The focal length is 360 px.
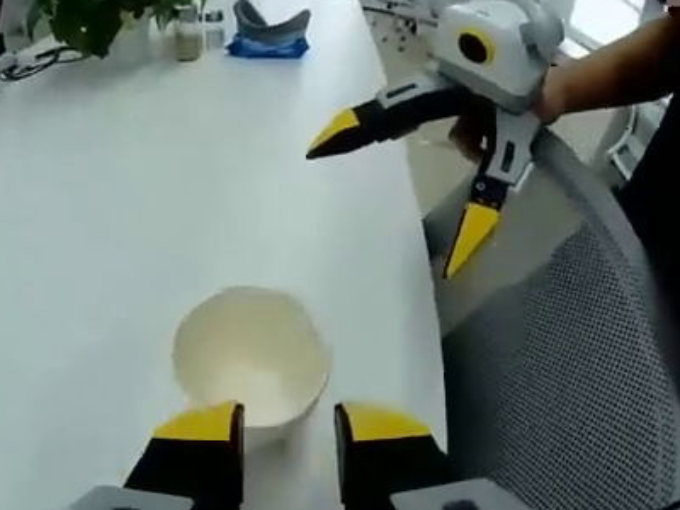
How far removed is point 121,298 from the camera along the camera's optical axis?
0.889 ft

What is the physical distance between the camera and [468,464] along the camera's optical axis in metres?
0.27

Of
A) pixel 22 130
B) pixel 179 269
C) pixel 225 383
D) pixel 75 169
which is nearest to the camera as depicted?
pixel 225 383

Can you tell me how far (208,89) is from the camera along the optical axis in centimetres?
54.3

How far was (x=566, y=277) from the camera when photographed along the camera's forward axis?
0.26 m

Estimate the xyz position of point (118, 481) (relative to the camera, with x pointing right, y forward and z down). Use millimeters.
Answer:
(-145, 177, 162)

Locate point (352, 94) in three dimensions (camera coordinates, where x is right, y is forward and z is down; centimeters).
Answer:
(2.9, 60.0, -28.5)

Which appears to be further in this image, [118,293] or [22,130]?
[22,130]

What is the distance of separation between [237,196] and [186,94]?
293mm

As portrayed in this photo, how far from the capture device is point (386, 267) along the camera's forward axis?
1.146 ft

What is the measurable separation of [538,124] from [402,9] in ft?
14.73

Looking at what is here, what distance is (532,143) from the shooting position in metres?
0.22

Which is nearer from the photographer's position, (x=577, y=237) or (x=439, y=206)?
(x=577, y=237)

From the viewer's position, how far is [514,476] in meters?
0.22

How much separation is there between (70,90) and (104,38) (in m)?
0.13

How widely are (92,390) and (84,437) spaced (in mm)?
40

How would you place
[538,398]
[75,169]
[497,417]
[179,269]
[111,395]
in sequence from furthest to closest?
[75,169] > [179,269] > [497,417] > [538,398] > [111,395]

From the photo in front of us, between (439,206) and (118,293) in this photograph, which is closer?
(118,293)

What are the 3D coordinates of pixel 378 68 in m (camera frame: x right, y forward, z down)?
(0.096, 0.718, -0.406)

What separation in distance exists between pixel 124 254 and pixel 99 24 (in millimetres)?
524

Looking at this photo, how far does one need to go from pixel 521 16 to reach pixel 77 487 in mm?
440

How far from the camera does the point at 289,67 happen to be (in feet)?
2.14

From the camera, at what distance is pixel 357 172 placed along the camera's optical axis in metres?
0.44
